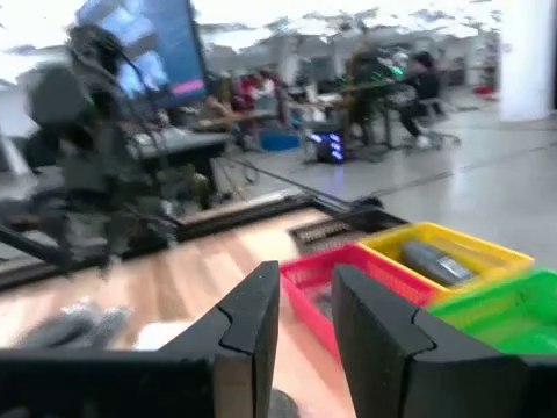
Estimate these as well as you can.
Q: Point column 74, row 55 farther than point column 125, row 402 by?
A: 0.509 metres
Q: Depth order question: does point column 337, row 129 come after point column 503, row 388 going away from the camera?
A: Yep
Q: Estimate depth: point column 13, row 324.
A: 0.526 metres
Q: What is the true 3D distance from point column 337, row 129 to point column 258, row 281?
A: 4.722 metres
Q: What's the depth to point column 258, row 281?
A: 0.089 metres
Q: Let me know the depth of point column 547, row 91.
A: 4.452 metres
